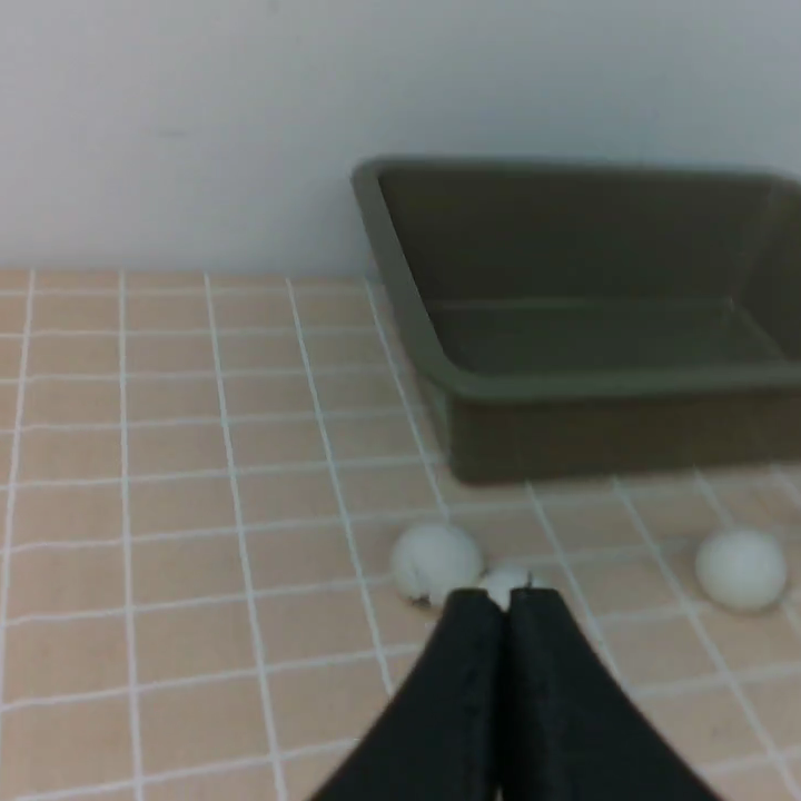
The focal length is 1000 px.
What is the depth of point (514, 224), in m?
0.609
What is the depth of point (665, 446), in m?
0.504
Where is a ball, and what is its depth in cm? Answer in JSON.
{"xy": [742, 574], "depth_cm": 43.7}
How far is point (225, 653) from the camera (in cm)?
40.3
